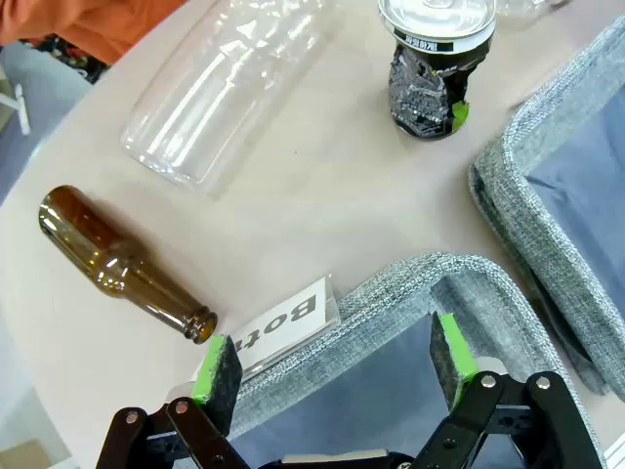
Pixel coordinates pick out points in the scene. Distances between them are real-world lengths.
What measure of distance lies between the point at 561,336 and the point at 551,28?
0.891 ft

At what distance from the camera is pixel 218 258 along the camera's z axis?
0.265 meters

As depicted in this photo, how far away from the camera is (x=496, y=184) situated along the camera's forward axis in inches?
6.51

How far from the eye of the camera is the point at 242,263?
0.262m

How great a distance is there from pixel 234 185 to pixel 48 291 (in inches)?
9.43

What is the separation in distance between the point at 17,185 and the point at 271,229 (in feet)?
1.130

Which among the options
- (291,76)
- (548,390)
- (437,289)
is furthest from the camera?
(291,76)

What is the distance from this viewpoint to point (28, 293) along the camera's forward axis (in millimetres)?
304

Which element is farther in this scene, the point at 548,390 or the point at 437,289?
the point at 437,289

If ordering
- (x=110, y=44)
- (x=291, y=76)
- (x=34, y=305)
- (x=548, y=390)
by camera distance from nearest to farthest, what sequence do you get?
(x=548, y=390) < (x=291, y=76) < (x=34, y=305) < (x=110, y=44)

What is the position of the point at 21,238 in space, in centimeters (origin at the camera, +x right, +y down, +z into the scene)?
(-33.7, -0.1, 31.3)

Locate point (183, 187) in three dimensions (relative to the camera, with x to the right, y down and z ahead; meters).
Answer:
(-0.107, -0.043, 0.277)

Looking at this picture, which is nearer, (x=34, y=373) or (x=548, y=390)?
(x=548, y=390)

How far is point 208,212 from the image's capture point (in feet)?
0.887

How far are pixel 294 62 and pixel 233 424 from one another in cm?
29.4

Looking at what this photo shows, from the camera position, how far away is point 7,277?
12.38 inches

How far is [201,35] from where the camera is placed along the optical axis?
0.291 meters

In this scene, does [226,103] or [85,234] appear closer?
[85,234]

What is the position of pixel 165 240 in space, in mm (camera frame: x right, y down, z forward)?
(-121, 1, 275)

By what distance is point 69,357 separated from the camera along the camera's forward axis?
28.5cm

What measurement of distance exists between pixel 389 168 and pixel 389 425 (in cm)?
18.6

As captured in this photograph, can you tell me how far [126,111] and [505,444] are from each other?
0.437 meters

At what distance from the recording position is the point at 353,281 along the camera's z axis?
246 millimetres
